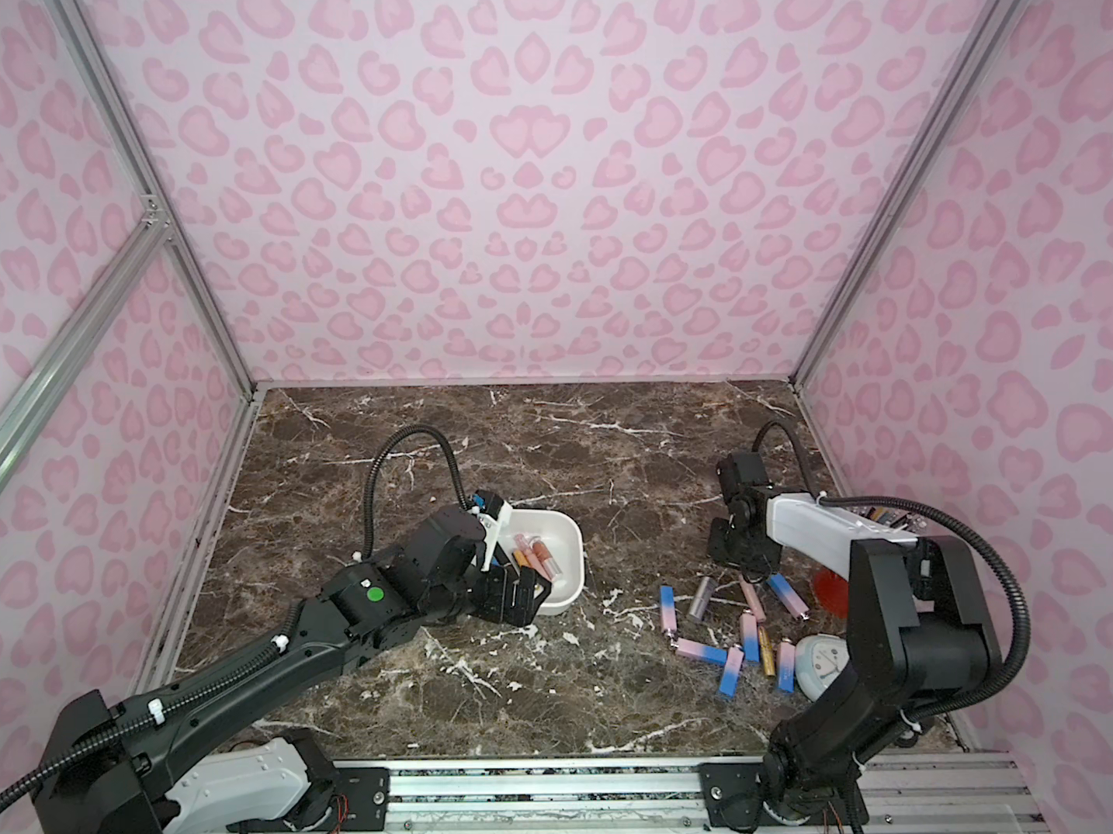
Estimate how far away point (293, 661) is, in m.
0.484
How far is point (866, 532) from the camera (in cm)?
55.8
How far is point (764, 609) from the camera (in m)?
0.911
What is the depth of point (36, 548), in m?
0.727
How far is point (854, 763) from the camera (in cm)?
58.8
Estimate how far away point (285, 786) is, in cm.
60.6
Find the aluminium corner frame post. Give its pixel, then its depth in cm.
(130, 133), 85.0 cm
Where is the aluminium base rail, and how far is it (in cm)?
(939, 794), 77.1 cm
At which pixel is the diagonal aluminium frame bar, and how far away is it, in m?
(40, 386), 0.689 m
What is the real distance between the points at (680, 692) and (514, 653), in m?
0.245
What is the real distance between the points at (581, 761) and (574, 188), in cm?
86.8
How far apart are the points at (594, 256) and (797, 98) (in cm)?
37.4
